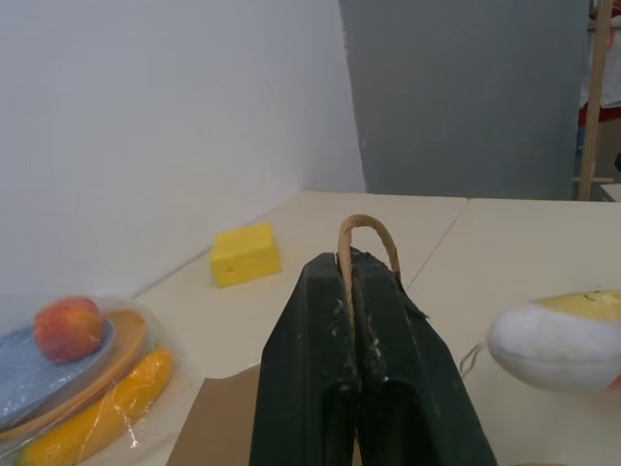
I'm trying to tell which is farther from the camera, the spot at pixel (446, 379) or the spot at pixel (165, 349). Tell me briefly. The spot at pixel (165, 349) is more distant.
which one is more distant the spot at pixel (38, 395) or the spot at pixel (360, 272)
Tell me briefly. I think the spot at pixel (38, 395).
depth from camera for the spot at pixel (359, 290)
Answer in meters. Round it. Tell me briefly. Estimated at 0.07 meters.
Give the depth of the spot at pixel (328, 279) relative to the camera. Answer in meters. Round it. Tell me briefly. 0.08 meters.
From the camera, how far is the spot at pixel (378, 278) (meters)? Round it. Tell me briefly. Its depth is about 0.08 meters.
